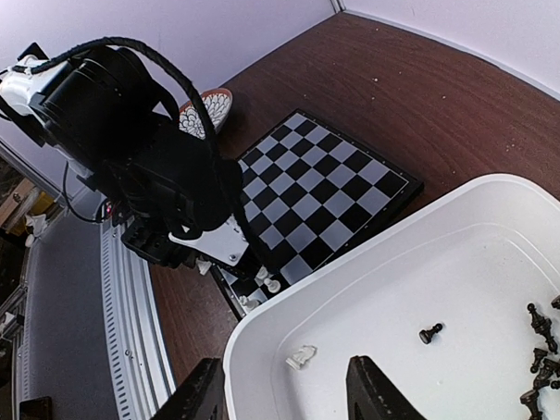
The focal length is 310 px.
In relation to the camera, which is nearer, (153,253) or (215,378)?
(215,378)

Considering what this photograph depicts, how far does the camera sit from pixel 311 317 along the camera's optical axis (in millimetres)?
317

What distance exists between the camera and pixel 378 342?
293 millimetres

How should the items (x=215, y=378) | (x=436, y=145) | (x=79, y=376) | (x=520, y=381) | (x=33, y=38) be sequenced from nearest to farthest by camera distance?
(x=215, y=378), (x=520, y=381), (x=436, y=145), (x=79, y=376), (x=33, y=38)

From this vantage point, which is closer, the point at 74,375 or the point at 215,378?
the point at 215,378

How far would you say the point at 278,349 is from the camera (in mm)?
319

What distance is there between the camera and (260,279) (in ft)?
1.254

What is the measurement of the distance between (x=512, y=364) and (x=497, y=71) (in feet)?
1.496

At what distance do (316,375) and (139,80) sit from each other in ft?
1.045

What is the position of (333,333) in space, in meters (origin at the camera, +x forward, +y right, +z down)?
(0.320, 0.058, 0.134)

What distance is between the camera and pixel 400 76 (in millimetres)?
502

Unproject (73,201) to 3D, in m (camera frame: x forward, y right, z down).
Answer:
(0.793, -0.611, -0.024)

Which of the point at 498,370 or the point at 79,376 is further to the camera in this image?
the point at 79,376

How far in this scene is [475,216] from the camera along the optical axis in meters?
0.282

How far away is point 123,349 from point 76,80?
41.8 cm

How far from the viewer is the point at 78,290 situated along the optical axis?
0.565 meters

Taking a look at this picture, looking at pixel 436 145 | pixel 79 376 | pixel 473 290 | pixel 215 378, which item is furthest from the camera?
pixel 79 376

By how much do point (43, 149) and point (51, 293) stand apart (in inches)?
15.42

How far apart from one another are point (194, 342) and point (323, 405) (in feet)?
0.639

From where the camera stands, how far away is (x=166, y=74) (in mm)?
740

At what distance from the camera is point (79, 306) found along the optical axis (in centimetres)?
53.4

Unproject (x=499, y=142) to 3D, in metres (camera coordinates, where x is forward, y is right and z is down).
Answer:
(0.350, 0.299, -0.092)
